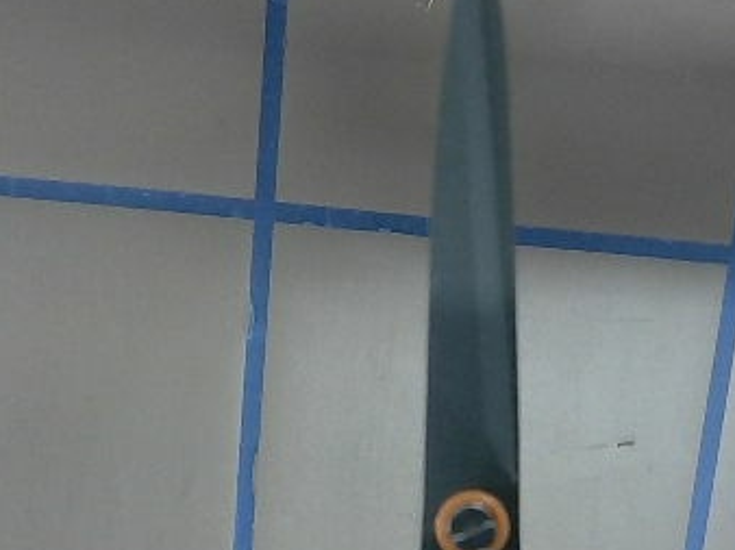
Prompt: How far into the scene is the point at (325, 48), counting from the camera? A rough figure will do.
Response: 49 centimetres

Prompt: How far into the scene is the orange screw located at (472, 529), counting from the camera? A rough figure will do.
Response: 14 centimetres

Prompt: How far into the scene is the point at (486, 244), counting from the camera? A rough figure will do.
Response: 15 centimetres

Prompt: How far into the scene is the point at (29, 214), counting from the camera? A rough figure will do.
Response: 50 centimetres

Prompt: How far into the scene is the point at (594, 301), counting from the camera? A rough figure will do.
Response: 50 centimetres

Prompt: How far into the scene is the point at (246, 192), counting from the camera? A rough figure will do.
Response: 50 centimetres

